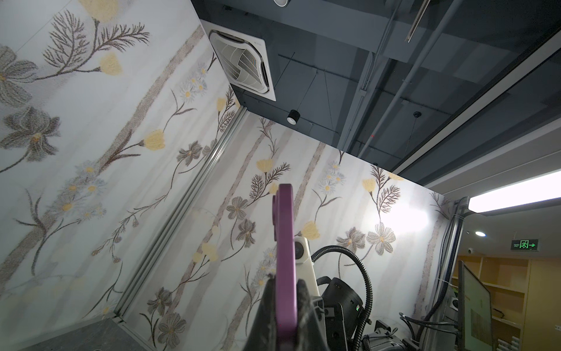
- Looking from the camera, how much further away is the spot at (384, 276) than the spot at (98, 14) in inches?
- 12.5 inches, approximately.
- How distant is the spot at (103, 198) from the spot at (182, 106) in inches?
- About 14.1 inches, straight-line.
- Is the spot at (103, 198) further back in the scene than the spot at (182, 106)?
- no
- Find the depth of the spot at (391, 221). [inches]
- Estimated at 31.3 inches.
- how far behind the spot at (112, 209), depth-wise, is the spot at (400, 194) in inches?
- It's 8.6 inches farther away.
